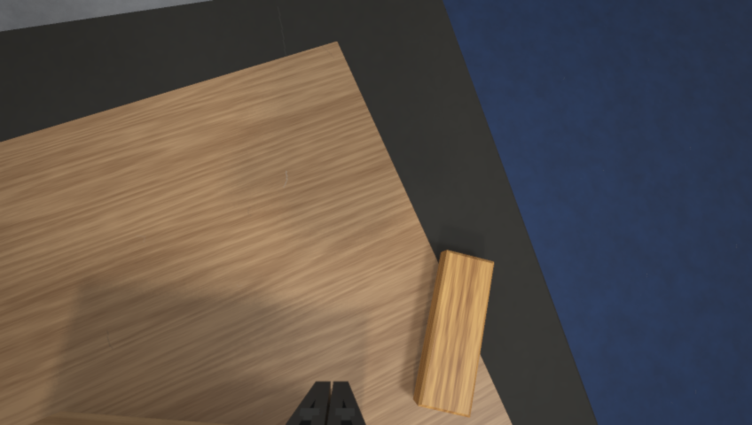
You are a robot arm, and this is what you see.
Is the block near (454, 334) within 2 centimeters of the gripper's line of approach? No
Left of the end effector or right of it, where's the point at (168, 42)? left
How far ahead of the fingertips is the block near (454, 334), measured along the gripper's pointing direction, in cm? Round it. 5
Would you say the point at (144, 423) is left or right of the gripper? left
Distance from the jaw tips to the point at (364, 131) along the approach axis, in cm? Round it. 11
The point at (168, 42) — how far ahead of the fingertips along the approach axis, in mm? 134
